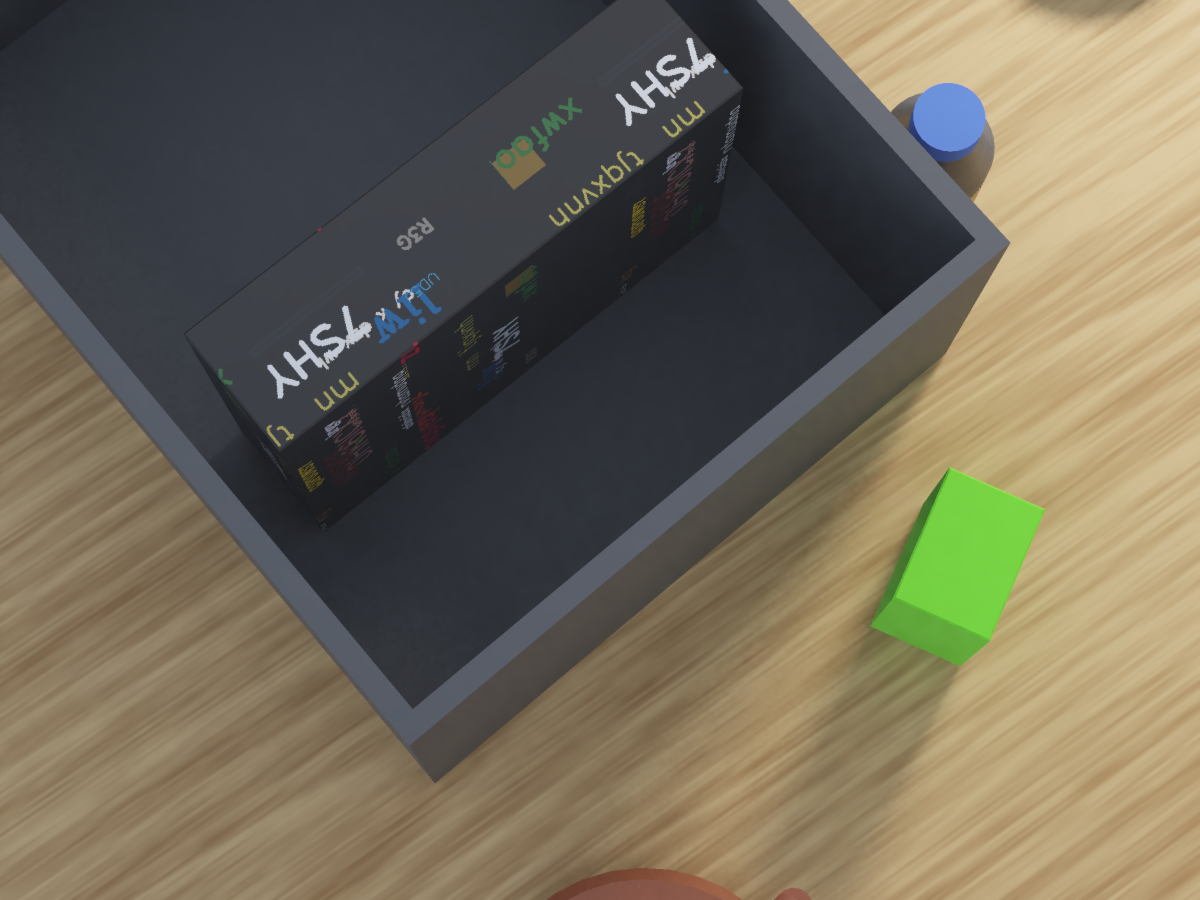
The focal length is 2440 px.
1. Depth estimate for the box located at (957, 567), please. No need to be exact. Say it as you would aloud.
one hundred centimetres
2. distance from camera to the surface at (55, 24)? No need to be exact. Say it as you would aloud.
one hundred thirteen centimetres
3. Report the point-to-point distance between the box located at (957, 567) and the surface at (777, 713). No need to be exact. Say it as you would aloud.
twelve centimetres
